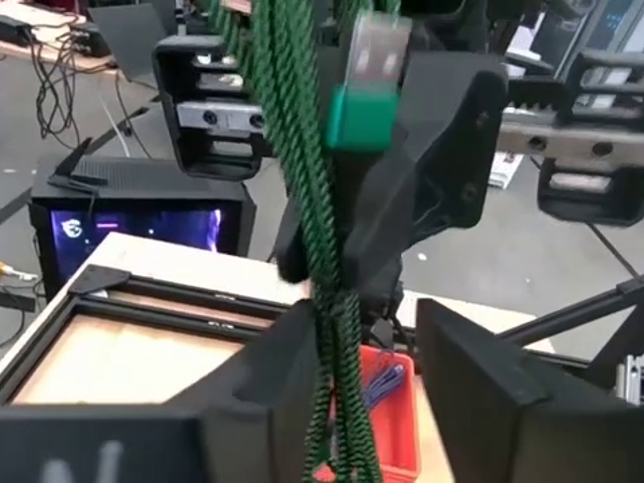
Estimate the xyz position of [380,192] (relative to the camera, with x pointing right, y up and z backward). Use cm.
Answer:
(1.4, 1.2, -10.4)

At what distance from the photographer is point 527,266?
277.0 cm

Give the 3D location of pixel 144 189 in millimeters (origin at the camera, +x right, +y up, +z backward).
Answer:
(-477, 139, -1173)

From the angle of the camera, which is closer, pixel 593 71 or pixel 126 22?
pixel 593 71

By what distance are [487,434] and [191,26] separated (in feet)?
7.970

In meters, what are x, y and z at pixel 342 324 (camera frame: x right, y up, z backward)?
(0.005, -0.019, -0.101)

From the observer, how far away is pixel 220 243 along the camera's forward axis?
1.328 metres

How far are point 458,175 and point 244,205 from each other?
1161mm

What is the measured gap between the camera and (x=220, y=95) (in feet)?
0.583

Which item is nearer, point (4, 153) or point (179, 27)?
point (179, 27)

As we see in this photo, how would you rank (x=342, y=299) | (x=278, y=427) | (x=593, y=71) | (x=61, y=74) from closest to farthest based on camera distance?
(x=278, y=427)
(x=342, y=299)
(x=593, y=71)
(x=61, y=74)

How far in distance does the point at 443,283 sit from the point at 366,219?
239.7cm

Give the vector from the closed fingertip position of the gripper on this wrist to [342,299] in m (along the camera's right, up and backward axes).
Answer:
(-0.007, 0.007, 0.008)

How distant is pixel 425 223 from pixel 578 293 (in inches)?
116.37

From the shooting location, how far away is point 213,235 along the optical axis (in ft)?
4.270

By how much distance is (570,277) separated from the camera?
9.111ft

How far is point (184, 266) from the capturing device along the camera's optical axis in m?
0.686

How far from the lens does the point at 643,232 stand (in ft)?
11.792

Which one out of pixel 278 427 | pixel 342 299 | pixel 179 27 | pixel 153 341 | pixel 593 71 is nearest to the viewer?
pixel 278 427

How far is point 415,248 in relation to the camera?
2.632 m

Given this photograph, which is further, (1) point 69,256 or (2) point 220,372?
(1) point 69,256

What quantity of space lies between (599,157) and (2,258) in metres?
2.172

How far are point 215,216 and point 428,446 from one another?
3.018 feet

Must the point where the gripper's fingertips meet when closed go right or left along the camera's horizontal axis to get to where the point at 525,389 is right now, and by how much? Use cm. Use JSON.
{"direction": "right", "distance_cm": 1.7}

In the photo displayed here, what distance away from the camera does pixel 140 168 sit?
1.261 meters

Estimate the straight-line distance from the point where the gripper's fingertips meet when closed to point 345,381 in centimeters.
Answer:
1.7

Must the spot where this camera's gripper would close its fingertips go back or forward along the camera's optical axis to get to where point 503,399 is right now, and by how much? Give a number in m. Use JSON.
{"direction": "back", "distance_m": 0.046}
